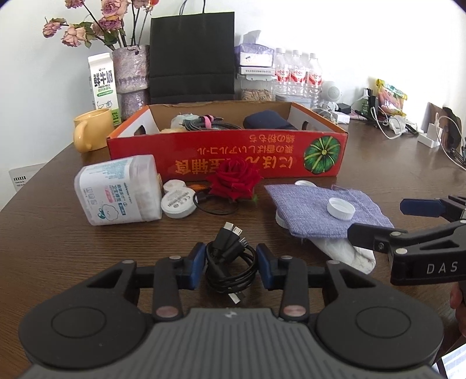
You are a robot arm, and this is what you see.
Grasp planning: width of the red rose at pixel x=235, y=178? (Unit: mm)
approx. 46 mm
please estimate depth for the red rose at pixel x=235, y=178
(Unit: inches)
approx. 9.0 in
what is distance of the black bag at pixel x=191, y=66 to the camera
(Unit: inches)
approx. 21.5 in
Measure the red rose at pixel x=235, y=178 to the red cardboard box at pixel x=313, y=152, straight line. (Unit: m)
approx. 0.124 m
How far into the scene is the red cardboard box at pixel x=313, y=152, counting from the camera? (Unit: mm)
approx. 277 mm
